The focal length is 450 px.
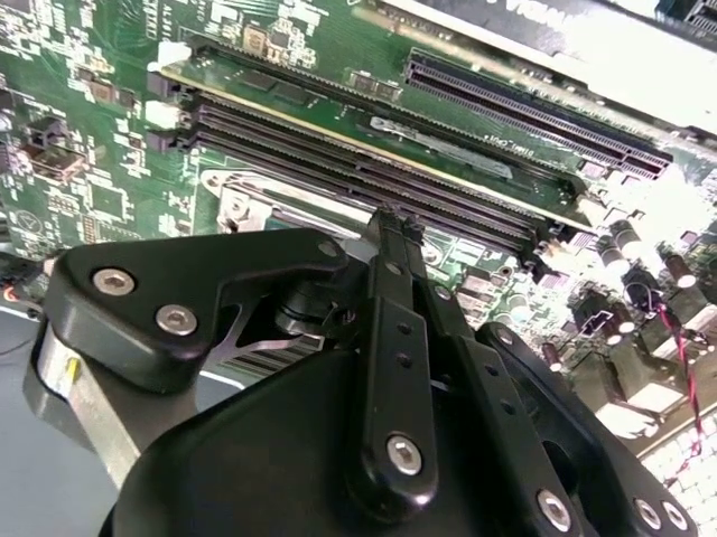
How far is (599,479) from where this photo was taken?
0.084 m

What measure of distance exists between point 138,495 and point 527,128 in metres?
0.138

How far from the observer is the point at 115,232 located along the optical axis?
20.4cm

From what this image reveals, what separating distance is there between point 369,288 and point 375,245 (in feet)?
0.102

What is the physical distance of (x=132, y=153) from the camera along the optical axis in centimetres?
17.7

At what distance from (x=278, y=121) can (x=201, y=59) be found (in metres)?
0.033

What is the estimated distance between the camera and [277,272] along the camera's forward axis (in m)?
0.096

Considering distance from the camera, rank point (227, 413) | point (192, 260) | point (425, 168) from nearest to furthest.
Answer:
point (227, 413) < point (192, 260) < point (425, 168)

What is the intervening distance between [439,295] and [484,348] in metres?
0.025

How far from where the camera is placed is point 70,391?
0.243 ft

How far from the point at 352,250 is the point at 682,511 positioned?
9.1 cm

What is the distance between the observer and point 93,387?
0.068m

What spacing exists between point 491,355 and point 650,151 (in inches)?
3.72

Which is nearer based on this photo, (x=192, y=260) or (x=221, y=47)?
(x=192, y=260)

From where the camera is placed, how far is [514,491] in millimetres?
65

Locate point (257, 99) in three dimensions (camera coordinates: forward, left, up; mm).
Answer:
(126, 28, 48)

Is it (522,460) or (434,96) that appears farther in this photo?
(434,96)

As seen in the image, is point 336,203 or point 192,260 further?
point 336,203

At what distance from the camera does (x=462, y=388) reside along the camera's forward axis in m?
0.088

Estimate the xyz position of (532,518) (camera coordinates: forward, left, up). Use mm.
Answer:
(61, -24, -35)

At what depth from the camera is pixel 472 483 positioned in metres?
0.071

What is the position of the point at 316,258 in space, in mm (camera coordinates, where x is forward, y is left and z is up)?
(105, 9, 2)

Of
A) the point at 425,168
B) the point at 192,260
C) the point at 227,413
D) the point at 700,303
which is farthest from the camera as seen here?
the point at 700,303
